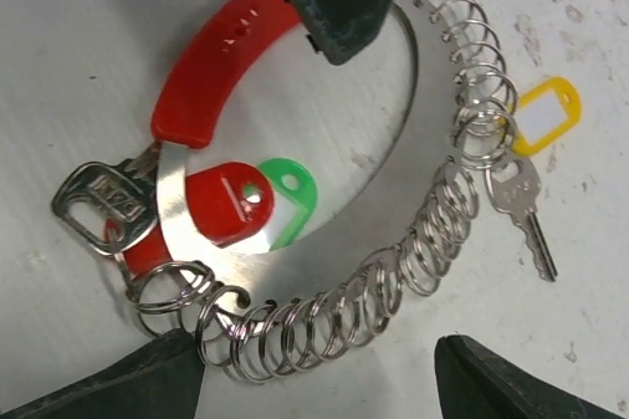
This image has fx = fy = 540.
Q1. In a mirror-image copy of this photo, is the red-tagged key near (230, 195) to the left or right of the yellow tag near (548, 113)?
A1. right

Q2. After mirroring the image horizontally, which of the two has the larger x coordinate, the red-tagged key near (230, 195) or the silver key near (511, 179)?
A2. the red-tagged key

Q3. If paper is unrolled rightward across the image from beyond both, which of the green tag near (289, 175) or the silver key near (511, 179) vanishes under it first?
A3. the green tag

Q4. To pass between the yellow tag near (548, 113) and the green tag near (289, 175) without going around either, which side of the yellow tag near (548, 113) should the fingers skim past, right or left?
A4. left

